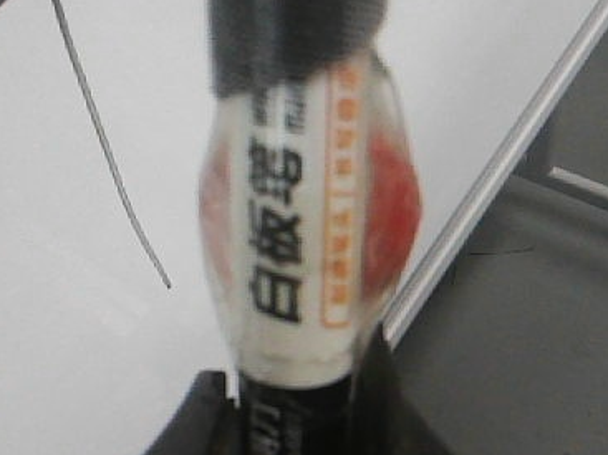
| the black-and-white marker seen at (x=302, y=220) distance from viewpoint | 9.2cm |
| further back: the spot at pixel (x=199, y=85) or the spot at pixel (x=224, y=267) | the spot at pixel (x=199, y=85) |
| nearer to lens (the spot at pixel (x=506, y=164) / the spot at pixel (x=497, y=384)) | the spot at pixel (x=506, y=164) |
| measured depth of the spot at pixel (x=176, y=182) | 36.0cm |
